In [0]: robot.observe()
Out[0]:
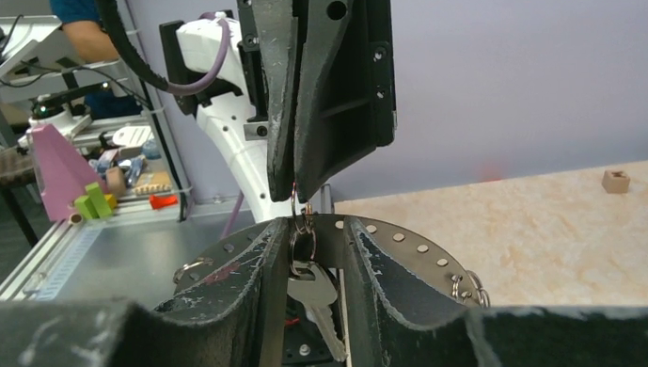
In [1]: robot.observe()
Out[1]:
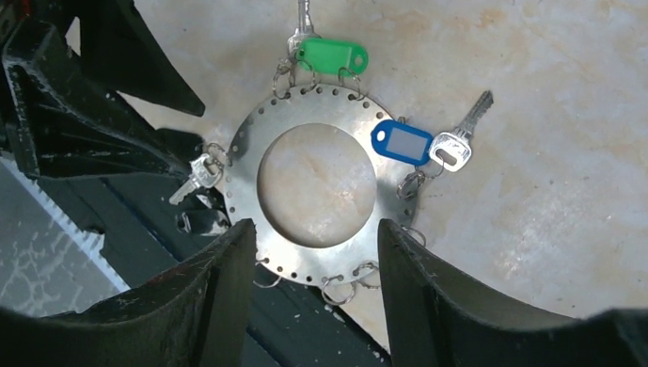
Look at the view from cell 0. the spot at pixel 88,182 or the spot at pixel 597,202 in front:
The spot at pixel 597,202
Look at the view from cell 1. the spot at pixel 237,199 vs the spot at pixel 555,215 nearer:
The spot at pixel 555,215
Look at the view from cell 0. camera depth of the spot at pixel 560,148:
81.3 cm
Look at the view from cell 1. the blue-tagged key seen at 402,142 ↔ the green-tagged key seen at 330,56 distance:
7.5 cm
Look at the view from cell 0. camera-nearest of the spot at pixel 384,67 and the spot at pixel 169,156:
The spot at pixel 384,67
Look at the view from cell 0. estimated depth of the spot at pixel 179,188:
82.0 cm
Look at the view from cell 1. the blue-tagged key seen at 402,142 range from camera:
25.1 cm
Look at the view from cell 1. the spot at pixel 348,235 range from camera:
28.4 cm
